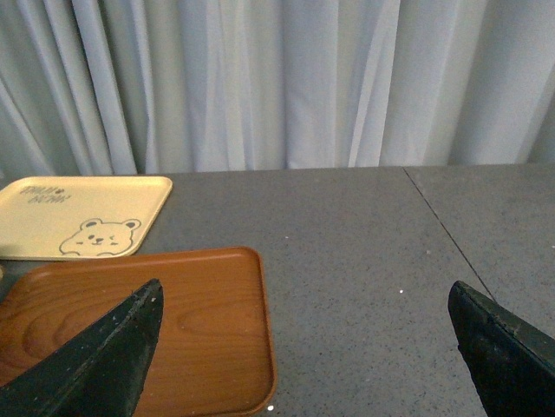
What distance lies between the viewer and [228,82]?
589 millimetres

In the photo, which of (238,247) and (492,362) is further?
(238,247)

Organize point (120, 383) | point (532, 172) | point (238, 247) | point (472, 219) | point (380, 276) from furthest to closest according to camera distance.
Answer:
1. point (532, 172)
2. point (472, 219)
3. point (238, 247)
4. point (380, 276)
5. point (120, 383)

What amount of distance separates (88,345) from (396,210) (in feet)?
1.81

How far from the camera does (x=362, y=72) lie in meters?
0.57

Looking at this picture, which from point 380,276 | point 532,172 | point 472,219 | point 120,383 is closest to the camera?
point 120,383

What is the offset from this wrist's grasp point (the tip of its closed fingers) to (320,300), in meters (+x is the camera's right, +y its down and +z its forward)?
(0.043, 0.082, 0.311)

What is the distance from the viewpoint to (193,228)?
53.4 cm

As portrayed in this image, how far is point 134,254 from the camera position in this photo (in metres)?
0.49

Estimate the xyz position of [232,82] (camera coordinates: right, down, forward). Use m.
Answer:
(-0.077, -0.225, 0.594)

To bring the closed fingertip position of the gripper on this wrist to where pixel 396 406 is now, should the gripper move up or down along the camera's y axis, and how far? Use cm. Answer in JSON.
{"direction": "down", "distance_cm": 15.2}

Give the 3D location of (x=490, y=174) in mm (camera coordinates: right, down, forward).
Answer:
(423, -76, 681)

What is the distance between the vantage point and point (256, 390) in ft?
1.05

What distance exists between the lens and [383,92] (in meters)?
0.59

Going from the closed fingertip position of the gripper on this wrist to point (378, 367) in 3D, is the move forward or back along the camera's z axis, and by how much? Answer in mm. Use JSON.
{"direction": "forward", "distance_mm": 238}

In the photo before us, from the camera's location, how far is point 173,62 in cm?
59.0

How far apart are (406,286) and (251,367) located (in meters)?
0.21

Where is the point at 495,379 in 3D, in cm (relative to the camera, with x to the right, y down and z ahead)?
(5.1, 3.9, 8.1)

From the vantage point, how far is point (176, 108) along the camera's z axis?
0.64 meters

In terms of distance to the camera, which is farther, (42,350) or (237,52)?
(237,52)

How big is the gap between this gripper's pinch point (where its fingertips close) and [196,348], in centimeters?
29.8

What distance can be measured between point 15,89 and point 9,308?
404 millimetres

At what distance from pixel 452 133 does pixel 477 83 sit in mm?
100

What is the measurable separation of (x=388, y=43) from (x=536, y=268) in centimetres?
39.1

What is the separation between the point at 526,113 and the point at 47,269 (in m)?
0.83

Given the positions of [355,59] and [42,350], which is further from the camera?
[355,59]

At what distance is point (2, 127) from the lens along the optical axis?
62.5 centimetres
